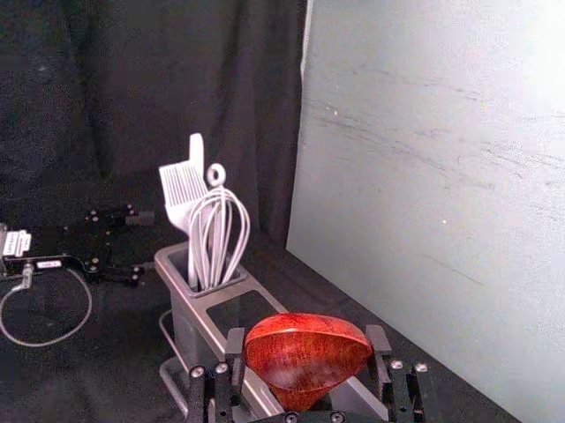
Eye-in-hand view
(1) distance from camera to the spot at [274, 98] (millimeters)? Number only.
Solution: 865
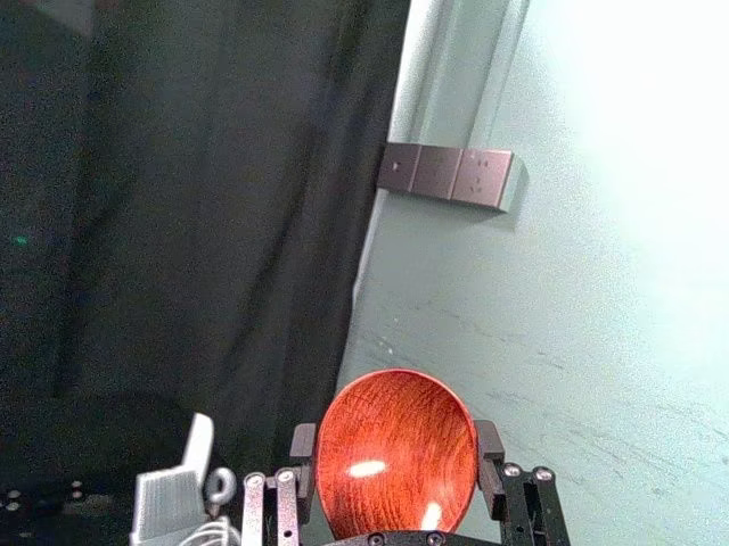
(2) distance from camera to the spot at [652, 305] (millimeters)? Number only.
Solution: 567
